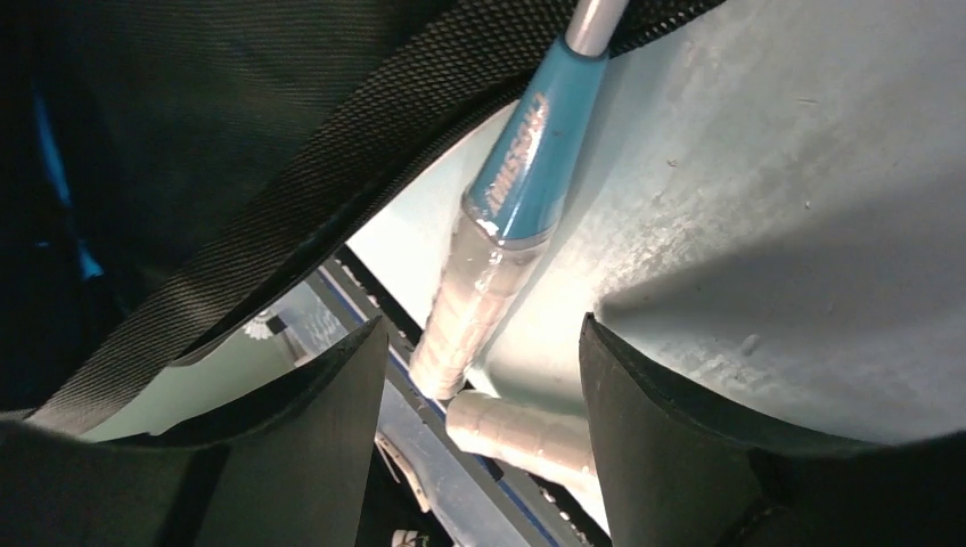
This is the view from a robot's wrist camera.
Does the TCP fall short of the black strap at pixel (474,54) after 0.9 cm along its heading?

yep

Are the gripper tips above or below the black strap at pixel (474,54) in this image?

below

